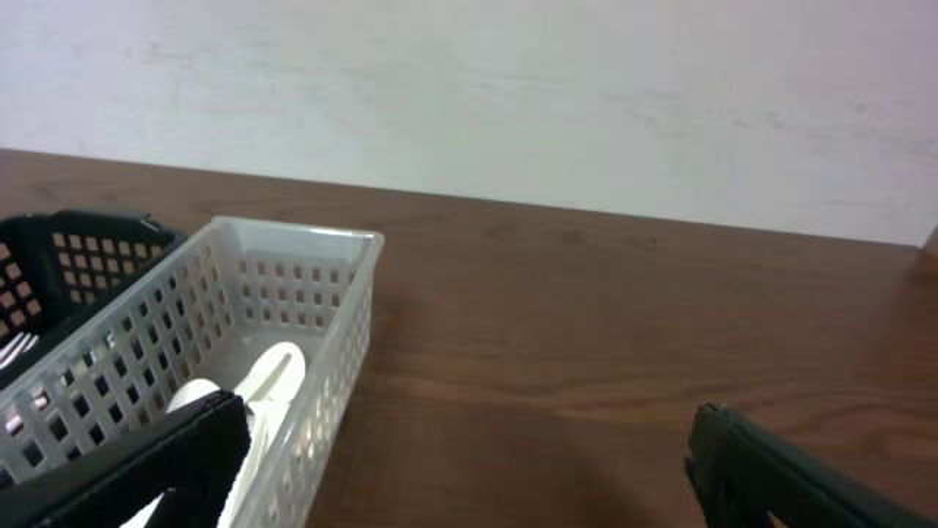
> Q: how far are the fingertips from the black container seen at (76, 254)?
Roughly 360 millimetres.
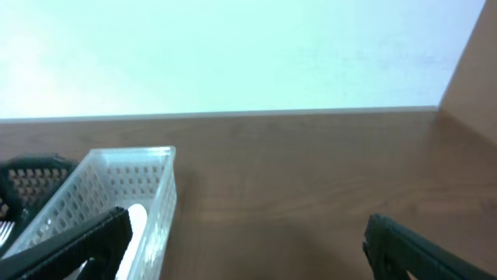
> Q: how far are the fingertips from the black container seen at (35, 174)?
Roughly 391 millimetres.
